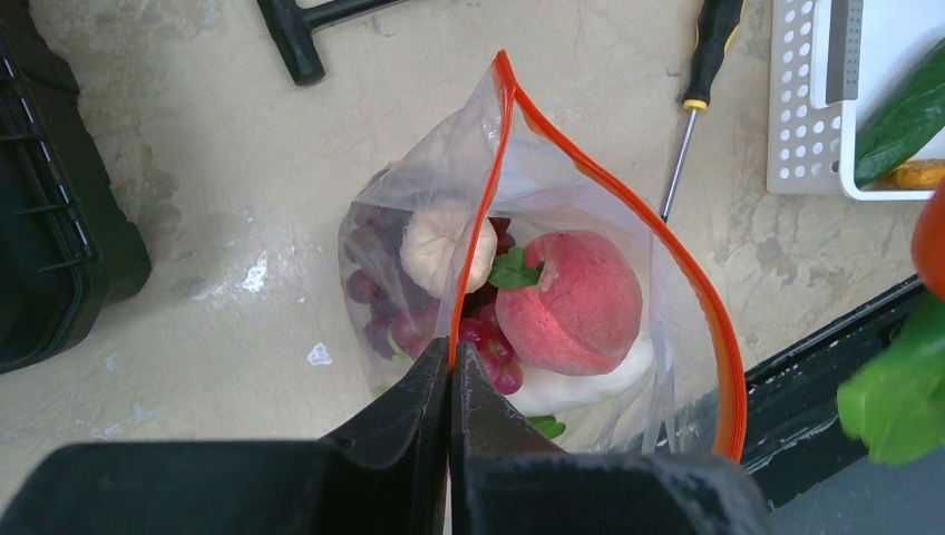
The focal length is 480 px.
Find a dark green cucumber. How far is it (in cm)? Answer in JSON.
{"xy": [904, 125], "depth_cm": 37.6}
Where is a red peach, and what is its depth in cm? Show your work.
Pixel: (568, 318)
Edge pixels: (537, 367), (608, 241)
Span in pixels = sqrt((608 - 537)^2 + (367 - 241)^2) = 145 px
True span: about 7.0 cm
Depth = focal length * true span / span in pixels = 480 * 7.0 / 145 = 23.2 cm
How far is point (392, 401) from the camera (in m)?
0.094
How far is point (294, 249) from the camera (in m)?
0.334
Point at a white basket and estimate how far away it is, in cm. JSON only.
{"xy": [811, 127], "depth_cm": 34.5}
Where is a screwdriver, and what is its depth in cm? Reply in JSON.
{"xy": [710, 58], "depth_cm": 35.6}
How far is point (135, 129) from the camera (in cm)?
30.8
